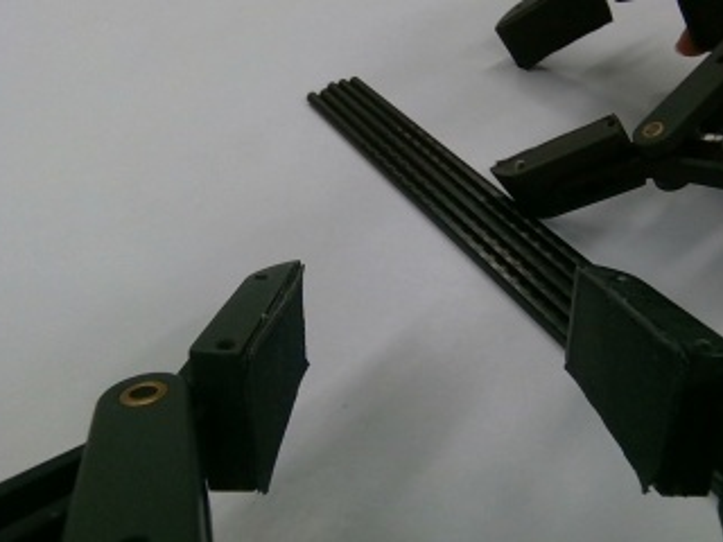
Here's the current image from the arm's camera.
pixel (x=306, y=497)/pixel (x=554, y=188) closer to camera: pixel (x=306, y=497)
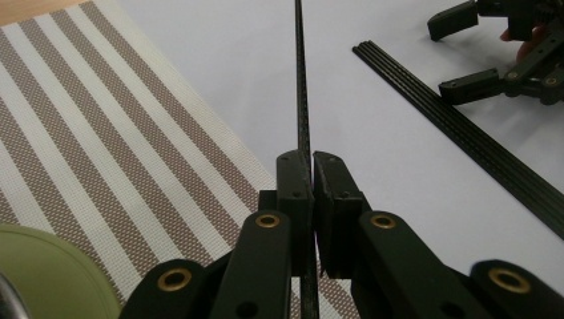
pixel (x=125, y=225)/pixel (x=411, y=48) closer to camera: pixel (x=125, y=225)
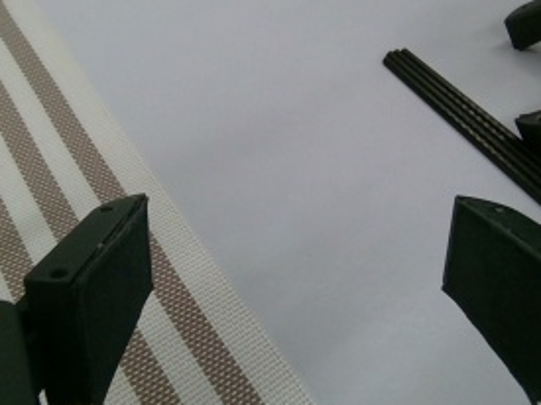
pixel (x=402, y=372)/pixel (x=26, y=207) closer to camera: pixel (x=402, y=372)
